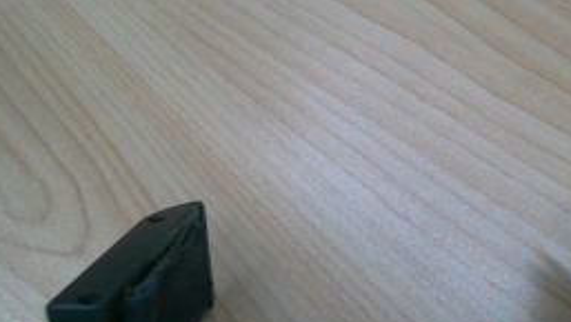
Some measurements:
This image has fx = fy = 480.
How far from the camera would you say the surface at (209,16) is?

151 millimeters

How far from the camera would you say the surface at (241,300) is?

102 millimeters

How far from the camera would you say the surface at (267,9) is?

150 millimeters

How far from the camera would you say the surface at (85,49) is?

149 millimeters

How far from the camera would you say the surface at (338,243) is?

107 millimeters

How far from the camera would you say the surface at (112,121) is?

133 millimeters

